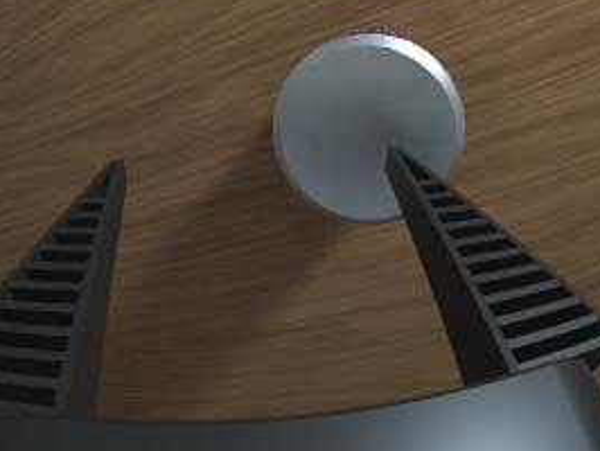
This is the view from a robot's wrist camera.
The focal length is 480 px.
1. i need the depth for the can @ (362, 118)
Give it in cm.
16.9 cm
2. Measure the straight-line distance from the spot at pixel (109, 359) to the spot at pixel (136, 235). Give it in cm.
14.4 cm
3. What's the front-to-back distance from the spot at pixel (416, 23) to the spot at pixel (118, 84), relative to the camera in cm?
4.5 cm
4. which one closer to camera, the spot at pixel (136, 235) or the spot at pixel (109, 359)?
the spot at pixel (136, 235)
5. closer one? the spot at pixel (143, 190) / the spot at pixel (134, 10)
the spot at pixel (134, 10)
